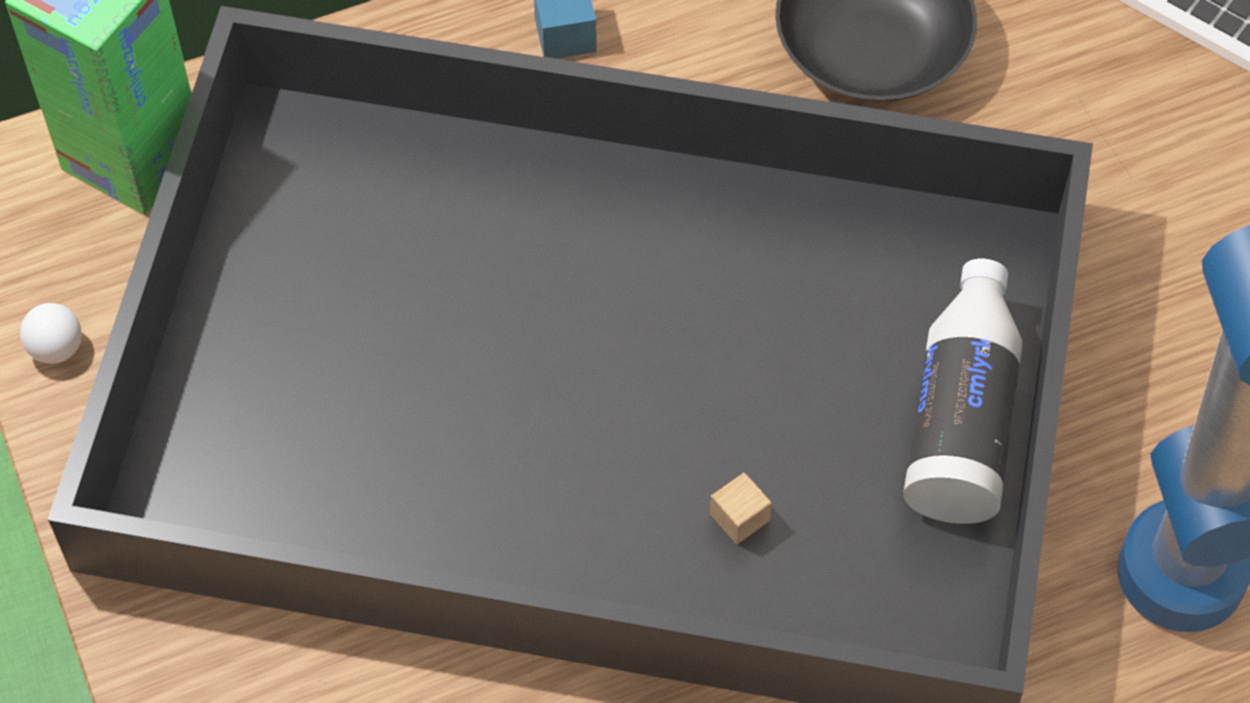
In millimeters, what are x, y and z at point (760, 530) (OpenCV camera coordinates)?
(87, 115, 1688)

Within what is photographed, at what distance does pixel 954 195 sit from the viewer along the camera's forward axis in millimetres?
1814

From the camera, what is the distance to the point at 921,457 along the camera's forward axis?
1.66 meters

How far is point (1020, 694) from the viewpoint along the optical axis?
155.7 cm

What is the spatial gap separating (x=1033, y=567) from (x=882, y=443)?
0.536 feet

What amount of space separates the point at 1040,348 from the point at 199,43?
81.2 centimetres

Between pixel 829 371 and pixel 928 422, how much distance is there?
0.10 metres

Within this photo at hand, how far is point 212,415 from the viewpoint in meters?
1.73

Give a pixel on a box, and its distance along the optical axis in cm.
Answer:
(106, 89), 168.2 cm

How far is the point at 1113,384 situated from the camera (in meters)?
1.75

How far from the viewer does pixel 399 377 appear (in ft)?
5.72

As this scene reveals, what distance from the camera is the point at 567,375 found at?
174.5cm

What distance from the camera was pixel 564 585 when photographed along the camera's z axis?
65.69 inches

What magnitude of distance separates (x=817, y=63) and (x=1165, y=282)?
29.0cm

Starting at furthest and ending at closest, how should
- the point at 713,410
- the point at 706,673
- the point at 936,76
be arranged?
the point at 936,76 → the point at 713,410 → the point at 706,673

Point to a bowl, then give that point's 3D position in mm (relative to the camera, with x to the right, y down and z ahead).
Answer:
(877, 44), at (180, -219, 1879)

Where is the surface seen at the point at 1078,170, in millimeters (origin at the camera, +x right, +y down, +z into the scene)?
(300, -120, 1739)

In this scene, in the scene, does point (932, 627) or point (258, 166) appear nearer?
point (932, 627)

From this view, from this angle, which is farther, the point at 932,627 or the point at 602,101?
the point at 602,101
